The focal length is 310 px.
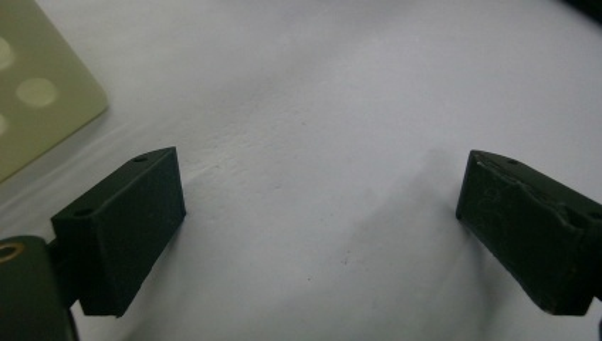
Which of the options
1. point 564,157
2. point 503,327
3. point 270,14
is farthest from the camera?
point 270,14

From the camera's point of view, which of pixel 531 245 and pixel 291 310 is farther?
pixel 291 310

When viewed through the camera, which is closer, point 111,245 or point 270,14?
point 111,245

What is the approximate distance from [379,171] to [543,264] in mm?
54

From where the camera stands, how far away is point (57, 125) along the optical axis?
10.2 cm

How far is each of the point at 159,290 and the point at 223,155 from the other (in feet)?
0.154

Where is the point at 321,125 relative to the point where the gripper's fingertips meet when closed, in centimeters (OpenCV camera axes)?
(0.3, -1.2, 0.8)

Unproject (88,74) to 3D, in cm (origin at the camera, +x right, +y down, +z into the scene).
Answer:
(-7.1, -3.2, 10.3)

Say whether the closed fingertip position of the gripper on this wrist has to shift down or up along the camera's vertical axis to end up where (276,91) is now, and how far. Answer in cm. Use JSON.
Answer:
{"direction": "up", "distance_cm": 2.7}

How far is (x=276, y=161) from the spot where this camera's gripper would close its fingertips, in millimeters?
14

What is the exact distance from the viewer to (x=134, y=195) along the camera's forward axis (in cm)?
6.8

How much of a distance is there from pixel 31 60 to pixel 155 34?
2.21 inches

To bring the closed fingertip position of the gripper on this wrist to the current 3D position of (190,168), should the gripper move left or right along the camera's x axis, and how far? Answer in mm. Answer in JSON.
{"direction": "left", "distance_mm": 43}

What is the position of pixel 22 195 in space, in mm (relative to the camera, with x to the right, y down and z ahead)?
(-92, 8, 101)

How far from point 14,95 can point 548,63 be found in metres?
0.197

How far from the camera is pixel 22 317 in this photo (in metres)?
0.045

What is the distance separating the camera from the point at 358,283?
9.3cm

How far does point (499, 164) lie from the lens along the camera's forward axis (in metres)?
0.079

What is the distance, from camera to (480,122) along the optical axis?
4.68 inches

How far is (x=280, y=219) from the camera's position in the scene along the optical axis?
0.329ft

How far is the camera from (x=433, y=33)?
13.9 centimetres

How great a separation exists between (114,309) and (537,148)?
14.2 cm

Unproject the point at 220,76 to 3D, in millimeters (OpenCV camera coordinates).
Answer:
(-32, -38, 124)

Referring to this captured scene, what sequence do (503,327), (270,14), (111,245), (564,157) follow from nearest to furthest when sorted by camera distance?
(111,245) → (503,327) → (564,157) → (270,14)

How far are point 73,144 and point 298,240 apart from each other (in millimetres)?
87

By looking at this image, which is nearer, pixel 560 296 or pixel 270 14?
pixel 560 296

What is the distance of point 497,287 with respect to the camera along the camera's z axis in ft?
0.306
